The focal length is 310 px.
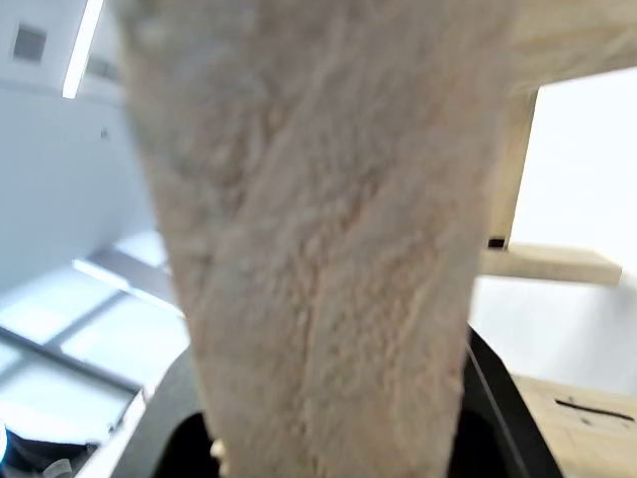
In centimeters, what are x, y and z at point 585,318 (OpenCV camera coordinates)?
(23.1, 6.9, 25.4)

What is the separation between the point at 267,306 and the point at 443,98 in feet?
0.127

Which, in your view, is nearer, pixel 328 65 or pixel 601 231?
pixel 328 65

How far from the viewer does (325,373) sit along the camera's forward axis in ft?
0.160

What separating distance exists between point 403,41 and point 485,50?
11 mm

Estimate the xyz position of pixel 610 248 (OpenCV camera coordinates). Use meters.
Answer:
(0.261, 0.009, 0.264)

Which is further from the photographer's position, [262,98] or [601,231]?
[601,231]

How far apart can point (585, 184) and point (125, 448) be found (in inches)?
16.96

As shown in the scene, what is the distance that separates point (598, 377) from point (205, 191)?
1.024 feet

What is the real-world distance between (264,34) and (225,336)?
4.3 centimetres

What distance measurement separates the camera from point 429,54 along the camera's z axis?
4.1 centimetres

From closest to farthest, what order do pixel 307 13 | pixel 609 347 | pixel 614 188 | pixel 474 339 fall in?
pixel 307 13, pixel 474 339, pixel 609 347, pixel 614 188

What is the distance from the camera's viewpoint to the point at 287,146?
0.044 metres

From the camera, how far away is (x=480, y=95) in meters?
0.042

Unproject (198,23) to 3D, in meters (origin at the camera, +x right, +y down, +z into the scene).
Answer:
(-0.015, -0.027, 0.041)

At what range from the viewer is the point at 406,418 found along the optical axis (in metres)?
0.051

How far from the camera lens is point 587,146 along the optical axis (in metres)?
0.347

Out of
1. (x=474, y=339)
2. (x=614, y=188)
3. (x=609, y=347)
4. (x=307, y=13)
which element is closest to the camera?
(x=307, y=13)

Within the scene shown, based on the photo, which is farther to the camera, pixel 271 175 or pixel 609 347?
pixel 609 347

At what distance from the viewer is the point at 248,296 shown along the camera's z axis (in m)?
0.047

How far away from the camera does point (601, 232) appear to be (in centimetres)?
28.0

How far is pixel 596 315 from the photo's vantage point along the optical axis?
0.811 ft

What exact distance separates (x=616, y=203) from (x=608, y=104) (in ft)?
0.490
